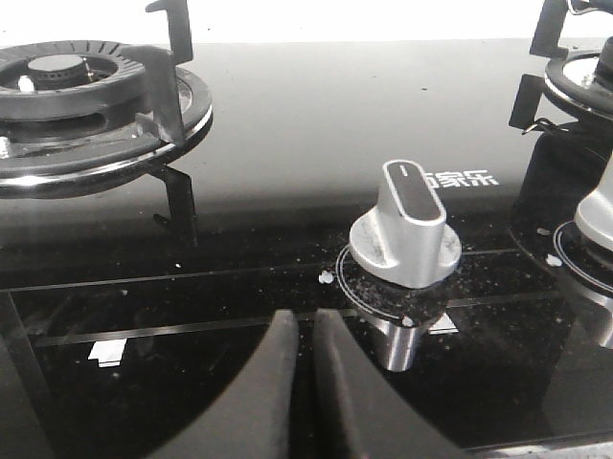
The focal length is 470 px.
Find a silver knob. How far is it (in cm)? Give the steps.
Position in the image: (404, 229)
Edges: (386, 281), (433, 188)
Span in the image = √((433 - 386)² + (281 - 188)²) = 104 px
Physical span ≈ 3.7 cm
Distance from the camera = focal length × physical span / span in the image = 470 × 3.7 / 104 = 16.7 cm
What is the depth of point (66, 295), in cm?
17.5
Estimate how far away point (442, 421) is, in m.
0.136
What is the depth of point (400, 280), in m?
0.168
